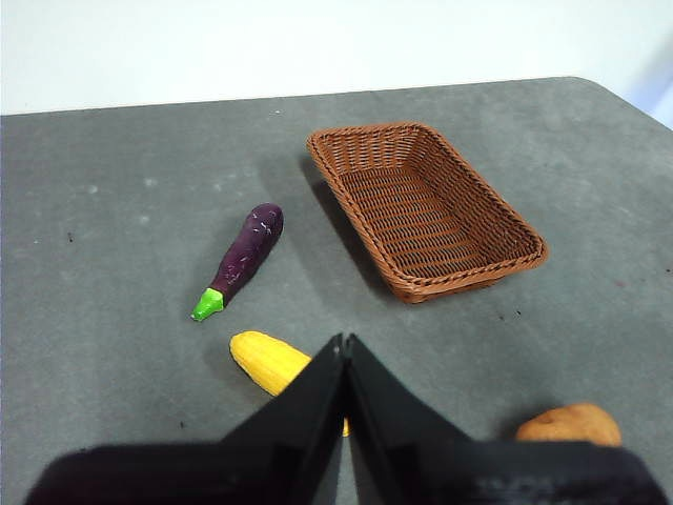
fingertip plane to the yellow vegetable seen at (273,362)	0.23 m
fingertip plane to the potato seen at (570,425)	0.21 m
fingertip plane to the eggplant seen at (240,259)	0.34 m
L/R of the potato seen at (570,425) w.r.t. gripper	right
side offset the eggplant seen at (240,259)	left by 0.11 m
the potato seen at (570,425) vertical misalignment, end effector frame	down by 0.20 m
offset from gripper axis to the yellow vegetable seen at (273,362)	left by 0.06 m / down by 0.15 m
